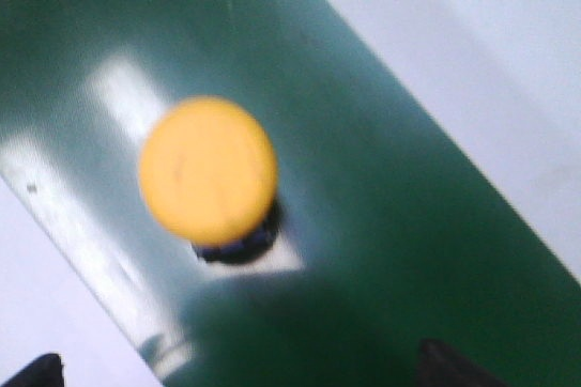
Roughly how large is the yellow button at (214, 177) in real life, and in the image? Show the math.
Real size ≈ 3.8 cm
Endpoints: (159, 122), (259, 222)
Apparent size = √((259 - 159)² + (222 - 122)²) = 141 px
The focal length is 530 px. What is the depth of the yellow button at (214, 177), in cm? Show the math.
Depth = focal length · real size / apparent size = 530 · 3.8 / 141 = 14.3 cm
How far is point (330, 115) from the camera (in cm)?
21.4
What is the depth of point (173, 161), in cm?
13.8
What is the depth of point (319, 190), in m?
0.212
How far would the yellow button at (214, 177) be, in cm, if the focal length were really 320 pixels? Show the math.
Depth = focal length · real size / apparent size = 320 · 3.8 / 141 = 8.6 cm
